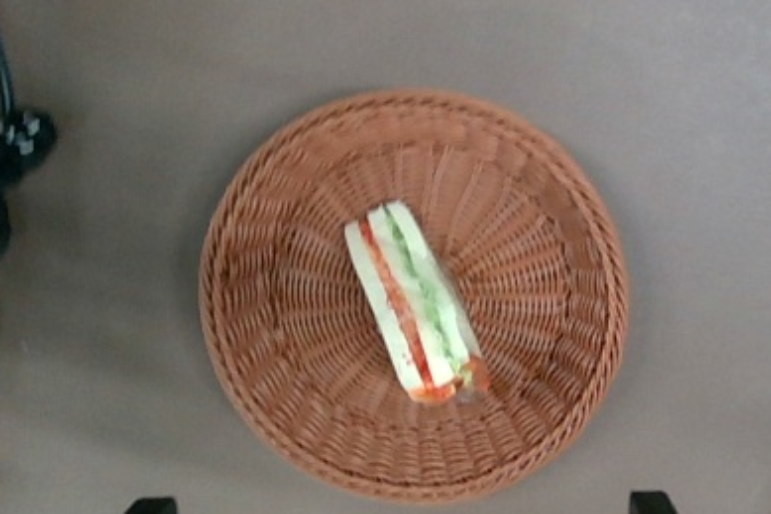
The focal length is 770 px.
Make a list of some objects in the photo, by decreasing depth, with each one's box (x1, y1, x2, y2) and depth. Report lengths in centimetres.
brown wicker basket: [200, 91, 628, 502]; 55.8 cm
sandwich: [345, 200, 490, 405]; 47.3 cm

